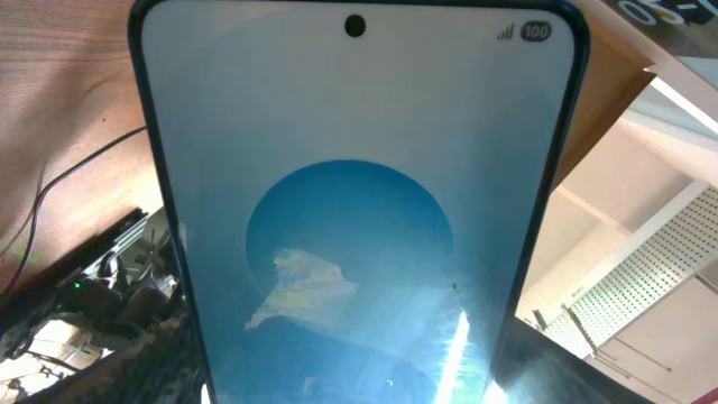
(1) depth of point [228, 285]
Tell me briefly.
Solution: Its depth is about 8 centimeters.
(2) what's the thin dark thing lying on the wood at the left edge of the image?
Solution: a black cable
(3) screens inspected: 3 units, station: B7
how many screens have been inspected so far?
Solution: 3 units have been inspected so far.
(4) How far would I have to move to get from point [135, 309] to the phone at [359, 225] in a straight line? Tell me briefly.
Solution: 55 centimeters or so.
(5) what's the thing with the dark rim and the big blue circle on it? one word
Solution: Phone
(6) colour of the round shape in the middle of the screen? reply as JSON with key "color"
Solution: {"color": "blue"}
